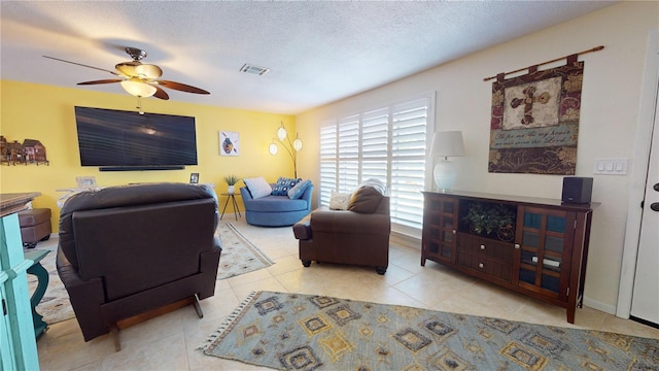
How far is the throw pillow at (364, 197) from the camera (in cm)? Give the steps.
Opposite edges: (350, 199), (383, 199)
Real size ≈ 34.2 cm
Apparent size = 383 - 350 = 33 px
Focal length ≈ 250 px
Distance from the camera = focal length * real size / apparent size = 250 * 34.2 / 33 = 259.1 cm
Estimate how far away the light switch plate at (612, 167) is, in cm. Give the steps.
Opposite edges: (593, 166), (627, 166)
Real size ≈ 26.1 cm
Apparent size = 627 - 593 = 34 px
Distance from the camera = focal length * real size / apparent size = 250 * 26.1 / 34 = 191.9 cm
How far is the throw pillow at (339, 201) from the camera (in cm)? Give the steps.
Opposite edges: (329, 201), (349, 201)
Real size ≈ 26.6 cm
Apparent size = 349 - 329 = 20 px
Distance from the camera = focal length * real size / apparent size = 250 * 26.6 / 20 = 332.5 cm
